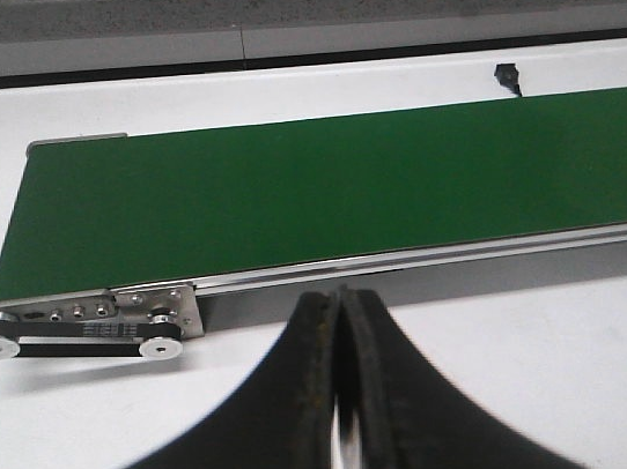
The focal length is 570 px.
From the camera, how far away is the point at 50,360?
1.387 ft

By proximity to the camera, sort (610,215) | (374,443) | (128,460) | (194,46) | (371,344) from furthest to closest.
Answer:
(194,46) → (610,215) → (128,460) → (371,344) → (374,443)

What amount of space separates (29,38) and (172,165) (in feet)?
0.896

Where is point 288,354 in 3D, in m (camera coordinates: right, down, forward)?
(-0.004, 0.019, 0.093)

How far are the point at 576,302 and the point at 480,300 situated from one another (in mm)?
74

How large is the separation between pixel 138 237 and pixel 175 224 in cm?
2.6

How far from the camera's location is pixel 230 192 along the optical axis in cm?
42.7

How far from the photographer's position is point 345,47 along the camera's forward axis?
637 mm

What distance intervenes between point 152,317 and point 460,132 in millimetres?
279

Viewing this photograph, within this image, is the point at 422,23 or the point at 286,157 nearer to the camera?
the point at 286,157

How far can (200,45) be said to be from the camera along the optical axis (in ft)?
2.011

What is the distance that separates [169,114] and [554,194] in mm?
385

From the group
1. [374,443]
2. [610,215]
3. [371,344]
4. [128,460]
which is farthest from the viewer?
[610,215]

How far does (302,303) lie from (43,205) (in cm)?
36.8

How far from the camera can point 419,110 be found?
481 millimetres

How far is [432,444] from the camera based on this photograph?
0.218 feet

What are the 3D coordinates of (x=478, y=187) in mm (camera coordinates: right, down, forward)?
(125, -35, 423)

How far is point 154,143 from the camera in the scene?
18.21 inches

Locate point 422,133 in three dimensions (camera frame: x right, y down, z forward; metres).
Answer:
(0.091, -0.084, 0.463)

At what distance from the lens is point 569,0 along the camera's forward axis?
611 mm

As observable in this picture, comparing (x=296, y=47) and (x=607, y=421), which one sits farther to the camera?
(x=296, y=47)

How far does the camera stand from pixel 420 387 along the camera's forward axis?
81mm

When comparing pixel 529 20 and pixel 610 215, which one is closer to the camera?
pixel 610 215
